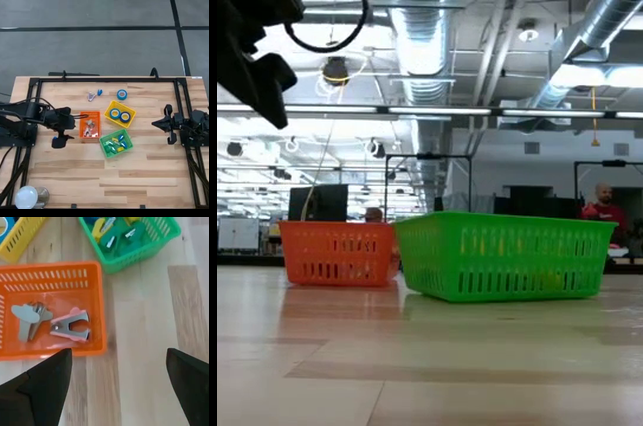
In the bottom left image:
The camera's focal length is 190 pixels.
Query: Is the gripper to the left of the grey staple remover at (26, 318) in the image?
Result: No.
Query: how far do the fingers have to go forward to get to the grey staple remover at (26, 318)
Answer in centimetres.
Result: About 12 centimetres.
